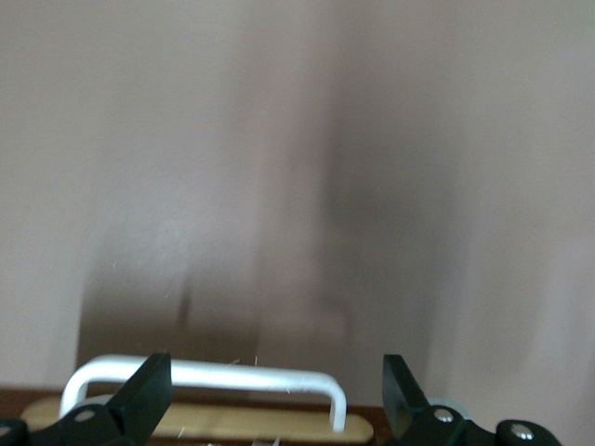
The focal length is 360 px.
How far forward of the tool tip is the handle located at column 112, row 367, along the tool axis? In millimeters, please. 80 mm.
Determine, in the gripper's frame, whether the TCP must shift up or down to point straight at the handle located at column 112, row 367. Down.
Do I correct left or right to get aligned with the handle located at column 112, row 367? Left.
